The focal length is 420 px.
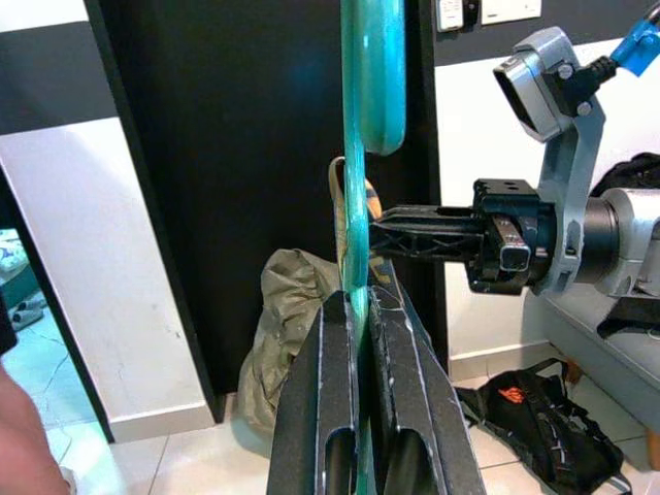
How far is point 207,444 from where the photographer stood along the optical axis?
1141mm

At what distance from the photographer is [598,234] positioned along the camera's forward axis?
0.713 feet

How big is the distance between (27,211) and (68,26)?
1.436 feet

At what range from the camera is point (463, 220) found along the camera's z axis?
221 mm

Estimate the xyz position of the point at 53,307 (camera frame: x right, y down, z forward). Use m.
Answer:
(-0.746, 0.171, 1.064)

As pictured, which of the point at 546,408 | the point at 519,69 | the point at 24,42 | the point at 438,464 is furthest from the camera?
the point at 546,408

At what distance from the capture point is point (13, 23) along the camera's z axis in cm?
88.0

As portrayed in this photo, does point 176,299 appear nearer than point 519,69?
No

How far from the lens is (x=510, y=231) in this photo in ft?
0.673

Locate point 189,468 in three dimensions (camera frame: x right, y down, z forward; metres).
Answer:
(-0.399, 0.594, 1.079)

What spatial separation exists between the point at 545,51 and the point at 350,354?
0.174 meters

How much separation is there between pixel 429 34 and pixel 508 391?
3.179ft

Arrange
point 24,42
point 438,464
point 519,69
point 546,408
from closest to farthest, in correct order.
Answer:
point 438,464, point 519,69, point 24,42, point 546,408

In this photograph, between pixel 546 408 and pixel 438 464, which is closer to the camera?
pixel 438 464

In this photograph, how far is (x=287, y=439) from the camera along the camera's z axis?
65 mm

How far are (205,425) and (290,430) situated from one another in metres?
1.286

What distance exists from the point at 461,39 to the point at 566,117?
0.992 m

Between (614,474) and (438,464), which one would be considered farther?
(614,474)

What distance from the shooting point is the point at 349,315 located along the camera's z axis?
0.085 metres

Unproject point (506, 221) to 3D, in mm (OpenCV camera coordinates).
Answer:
(84, -11, 213)

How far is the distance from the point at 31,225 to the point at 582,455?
1.443 m

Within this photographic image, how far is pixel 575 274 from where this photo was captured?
214 millimetres

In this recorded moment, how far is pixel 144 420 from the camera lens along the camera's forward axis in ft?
3.813
